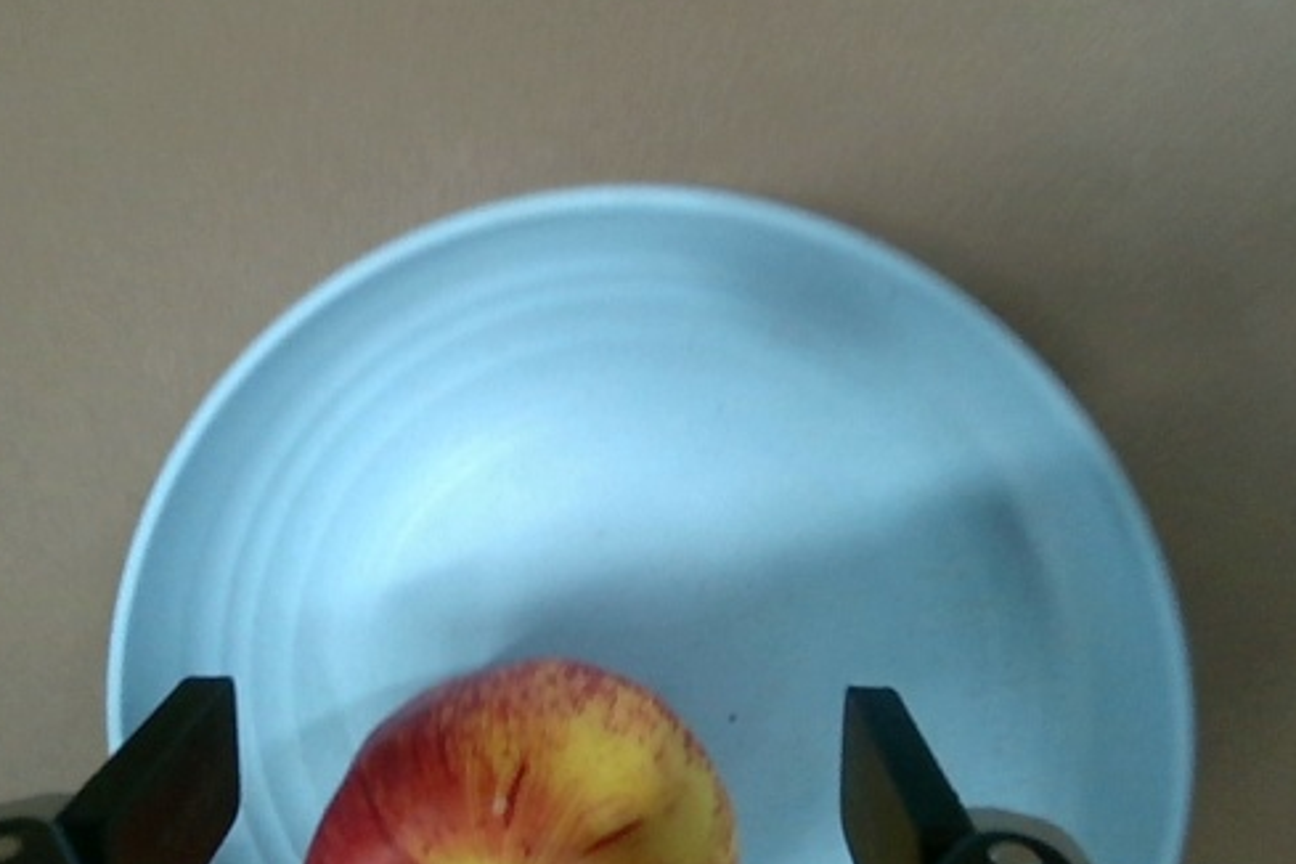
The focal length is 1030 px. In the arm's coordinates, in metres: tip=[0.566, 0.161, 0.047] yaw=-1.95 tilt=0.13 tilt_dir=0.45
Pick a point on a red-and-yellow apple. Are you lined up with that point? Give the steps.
Red-and-yellow apple: at (531, 825)
Where the gripper would land: (542, 746)
Gap right in the image ≈ 0.000 m
Gap up in the image ≈ -0.008 m
Image right, in the arm's axes = (cos(yaw), sin(yaw)) = (cos(-1.95), sin(-1.95)) = (-0.370, -0.929)
Image up, in the arm's axes = (-sin(yaw), cos(yaw)) = (0.929, -0.370)
Move = gap right · image right + gap up · image up = 0.000 · (-0.370, -0.929) + (-0.008) · (0.929, -0.370) = (-0.007, 0.003) m
Target = tip + move = (0.566, 0.161) + (-0.007, 0.003) = (0.559, 0.164) m
Length of the move = √((-0.007)² + 0.003²) = 0.008 m
Lined up (within 0.02 m)? 0.008 < 0.02, so yes
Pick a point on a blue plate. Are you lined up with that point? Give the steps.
Blue plate: at (679, 438)
Where the gripper would land: (542, 746)
Gap right in the image ≈ 0.021 m
Gap up in the image ≈ 0.046 m
Image right, in the arm's axes = (cos(yaw), sin(yaw)) = (cos(-1.95), sin(-1.95)) = (-0.370, -0.929)
Image up, in the arm's axes = (-sin(yaw), cos(yaw)) = (0.929, -0.370)
Move = gap right · image right + gap up · image up = 0.021 · (-0.370, -0.929) + 0.046 · (0.929, -0.370) = (0.035, -0.037) m
Target = tip + move = (0.566, 0.161) + (0.035, -0.037) = (0.601, 0.124) m
Length of the move = √(0.035² + (-0.037)²) = 0.051 m
Lined up (within 0.02 m)? 0.051 ≥ 0.02, so no
